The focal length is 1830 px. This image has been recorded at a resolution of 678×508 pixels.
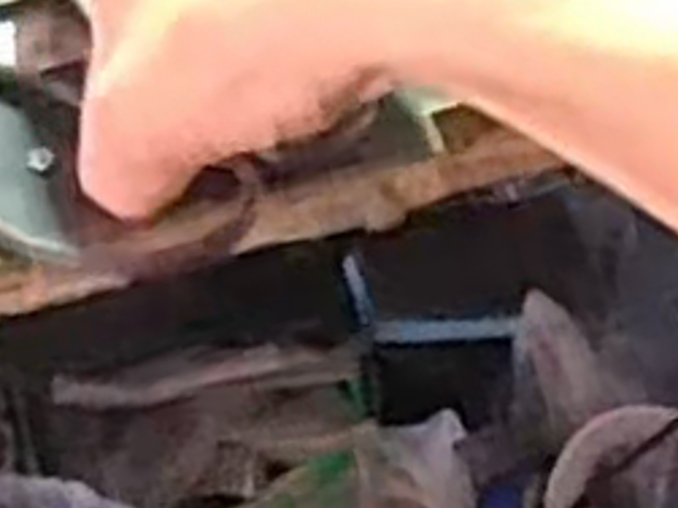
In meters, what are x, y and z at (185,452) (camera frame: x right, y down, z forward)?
(-0.044, 0.057, 0.527)

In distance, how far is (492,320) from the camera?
1.819 feet

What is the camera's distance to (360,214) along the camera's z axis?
42.9 cm

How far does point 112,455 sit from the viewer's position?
1.753 ft

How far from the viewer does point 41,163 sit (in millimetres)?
423

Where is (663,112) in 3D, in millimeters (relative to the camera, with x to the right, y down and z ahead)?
(52, -23, 295)

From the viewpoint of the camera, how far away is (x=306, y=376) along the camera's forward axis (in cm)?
53.7

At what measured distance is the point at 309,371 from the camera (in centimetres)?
53.6

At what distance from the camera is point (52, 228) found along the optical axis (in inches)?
16.07

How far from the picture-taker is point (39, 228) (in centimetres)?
40.6

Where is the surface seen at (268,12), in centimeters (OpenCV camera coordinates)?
(-1.2, -4.3, 32.7)

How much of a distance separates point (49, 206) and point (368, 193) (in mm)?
73

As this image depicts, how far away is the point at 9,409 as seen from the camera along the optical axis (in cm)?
53.7
